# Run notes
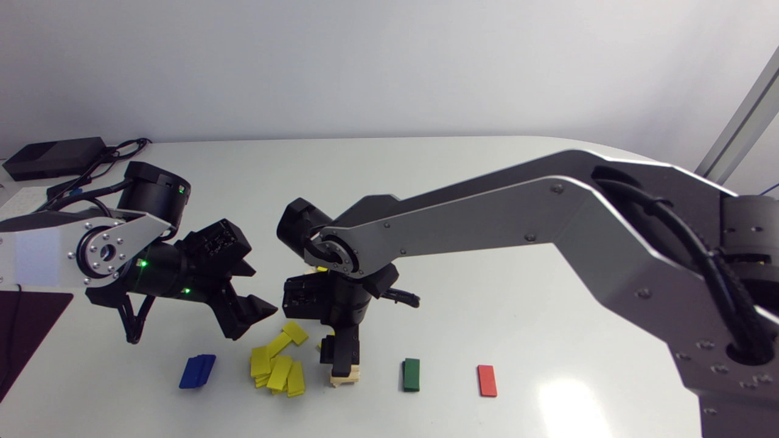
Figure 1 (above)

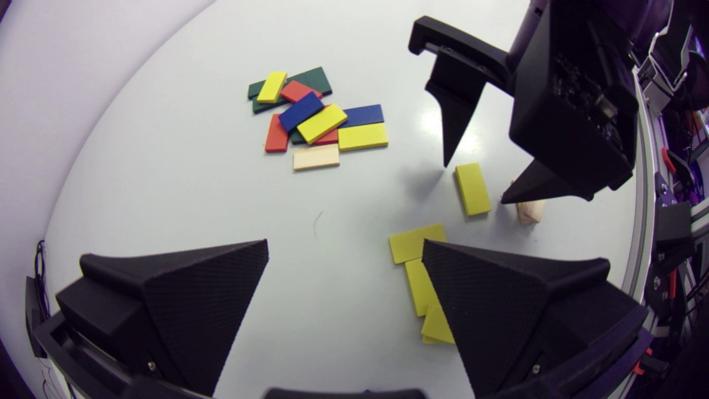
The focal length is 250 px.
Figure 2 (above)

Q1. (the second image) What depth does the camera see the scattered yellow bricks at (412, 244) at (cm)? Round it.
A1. 17

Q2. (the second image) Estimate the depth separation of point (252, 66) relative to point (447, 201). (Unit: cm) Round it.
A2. 10

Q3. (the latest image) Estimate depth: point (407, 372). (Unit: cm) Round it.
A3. 14

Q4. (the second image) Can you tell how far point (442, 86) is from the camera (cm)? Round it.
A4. 12

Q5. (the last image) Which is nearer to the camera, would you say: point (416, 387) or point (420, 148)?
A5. point (416, 387)

